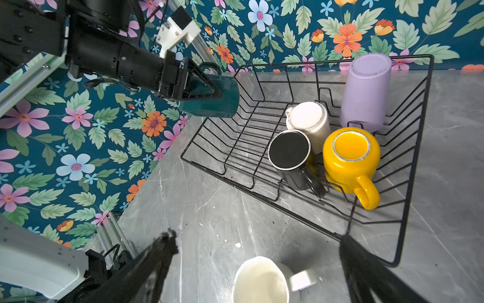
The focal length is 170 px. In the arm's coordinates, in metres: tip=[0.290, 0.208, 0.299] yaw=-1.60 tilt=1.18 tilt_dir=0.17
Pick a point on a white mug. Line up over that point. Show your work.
White mug: pixel (266, 282)
Where the gripper would land: (321, 273)
Error right in the picture ~ -0.104 m
Error up in the picture ~ -0.011 m
Picture right, in the arm's axes = (cos(yaw), sin(yaw)) = (cos(-1.60), sin(-1.60)) = (-0.029, -1.000)
Picture up, in the arm's axes = (-sin(yaw), cos(yaw)) = (1.000, -0.029)
Move = error right * picture right + error up * picture up = -0.104 * (-0.029, -1.000) + (-0.011) * (1.000, -0.029) = (-0.008, 0.104) m
Goal = tip + move = (0.290, 0.208) + (-0.008, 0.104) = (0.282, 0.312) m
Distance to move = sqrt((-0.008)**2 + 0.104**2) = 0.104 m
Already lined up (within 0.02 m)? 0.104 >= 0.02, so no
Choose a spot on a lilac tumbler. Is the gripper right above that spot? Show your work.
Lilac tumbler: pixel (363, 105)
Where the gripper would land: (321, 273)
Error right in the picture ~ 0.144 m
Error up in the picture ~ 0.226 m
Picture right, in the arm's axes = (cos(yaw), sin(yaw)) = (cos(-1.60), sin(-1.60)) = (-0.029, -1.000)
Picture up, in the arm's axes = (-sin(yaw), cos(yaw)) = (1.000, -0.029)
Move = error right * picture right + error up * picture up = 0.144 * (-0.029, -1.000) + 0.226 * (1.000, -0.029) = (0.222, -0.151) m
Goal = tip + move = (0.290, 0.208) + (0.222, -0.151) = (0.512, 0.057) m
Distance to move = sqrt(0.222**2 + (-0.151)**2) = 0.268 m
Lined up (within 0.02 m)? 0.268 >= 0.02, so no
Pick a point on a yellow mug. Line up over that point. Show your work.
Yellow mug: pixel (352, 147)
Where the gripper would land: (321, 273)
Error right in the picture ~ 0.095 m
Error up in the picture ~ 0.138 m
Picture right, in the arm's axes = (cos(yaw), sin(yaw)) = (cos(-1.60), sin(-1.60)) = (-0.029, -1.000)
Picture up, in the arm's axes = (-sin(yaw), cos(yaw)) = (1.000, -0.029)
Move = error right * picture right + error up * picture up = 0.095 * (-0.029, -1.000) + 0.138 * (1.000, -0.029) = (0.135, -0.099) m
Goal = tip + move = (0.290, 0.208) + (0.135, -0.099) = (0.425, 0.109) m
Distance to move = sqrt(0.135**2 + (-0.099)**2) = 0.167 m
Already lined up (within 0.02 m)? 0.167 >= 0.02, so no
